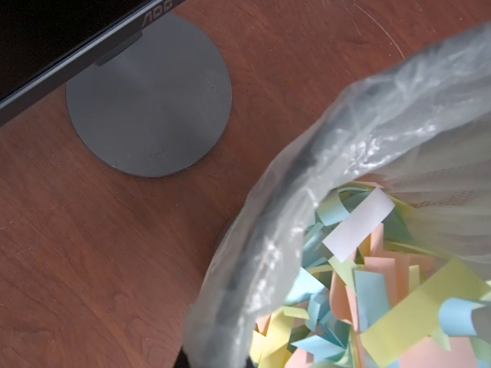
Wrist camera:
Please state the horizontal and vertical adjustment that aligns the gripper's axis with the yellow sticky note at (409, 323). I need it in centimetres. 11.4 centimetres to the right, 5.1 centimetres down
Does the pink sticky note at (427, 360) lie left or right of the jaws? right
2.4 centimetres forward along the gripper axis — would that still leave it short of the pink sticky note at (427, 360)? yes
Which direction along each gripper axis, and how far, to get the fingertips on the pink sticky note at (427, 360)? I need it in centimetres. 12.6 centimetres to the right, 7.0 centimetres down, 3.7 centimetres forward
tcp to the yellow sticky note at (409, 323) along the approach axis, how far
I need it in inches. 1.8 inches
